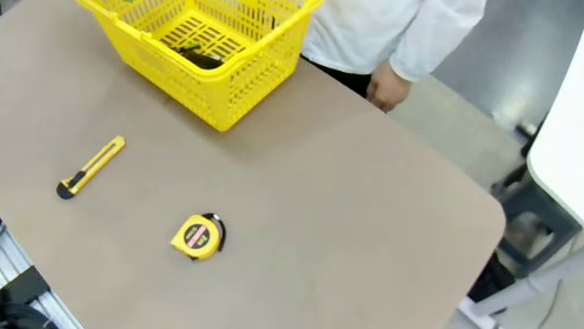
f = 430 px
Q1. I'm about to grab the tape measure @ column 200, row 237. How wide is it in inches? Return JSON.
A1. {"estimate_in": 2.5}

Q2. Tell me how far into the scene the tape measure @ column 200, row 237 sits, measured from the camera. Give it in inches. Return JSON.
A2. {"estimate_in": 24.0}

